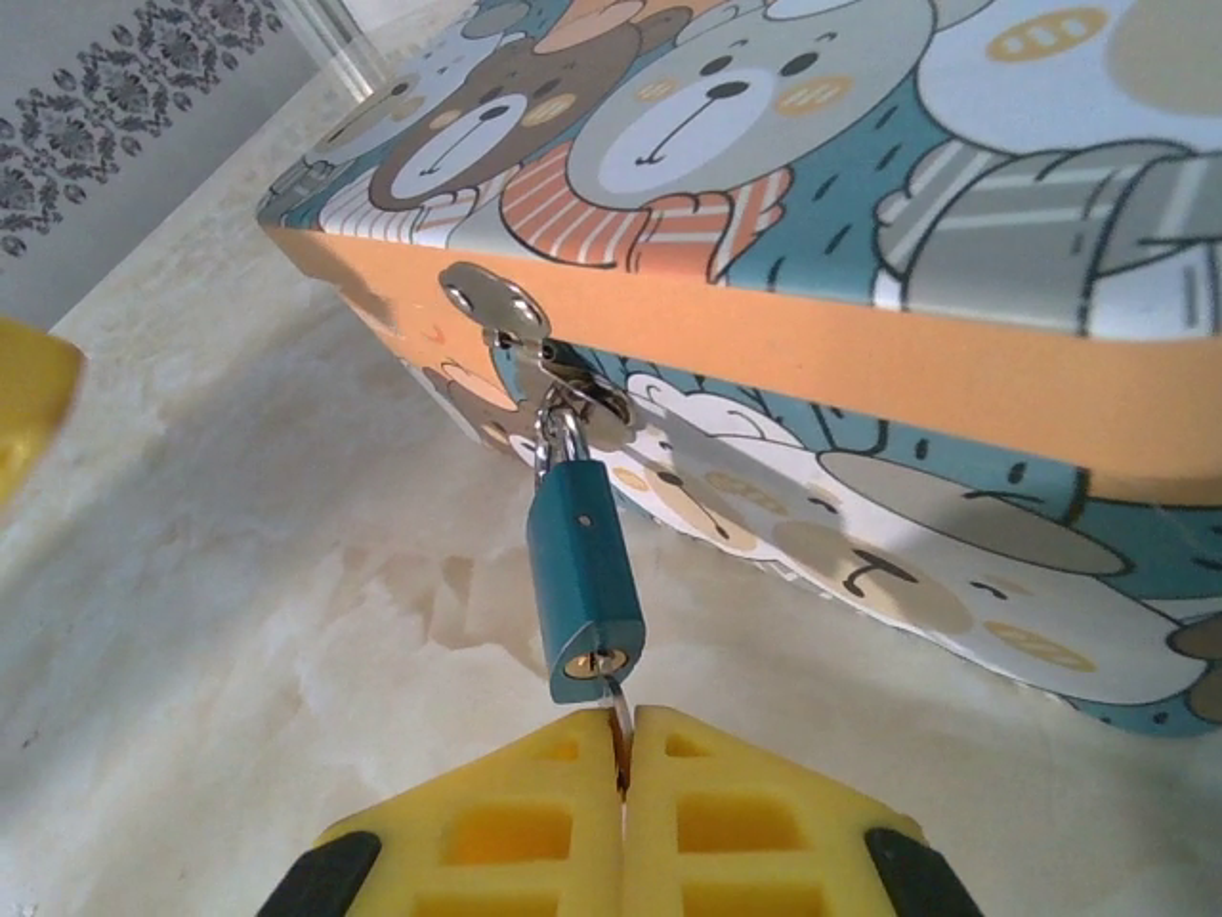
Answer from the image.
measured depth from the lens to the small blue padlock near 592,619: 8.6 cm
